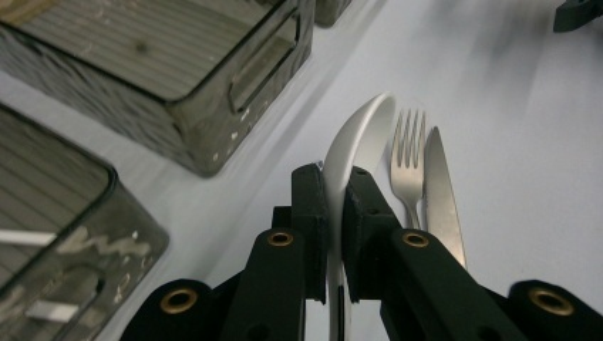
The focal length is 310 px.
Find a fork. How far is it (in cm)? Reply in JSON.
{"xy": [404, 165], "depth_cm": 21.9}
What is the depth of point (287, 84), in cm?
25.3
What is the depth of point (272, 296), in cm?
5.5
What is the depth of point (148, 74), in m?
0.252
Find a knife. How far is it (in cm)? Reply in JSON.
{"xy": [440, 206], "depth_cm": 20.3}
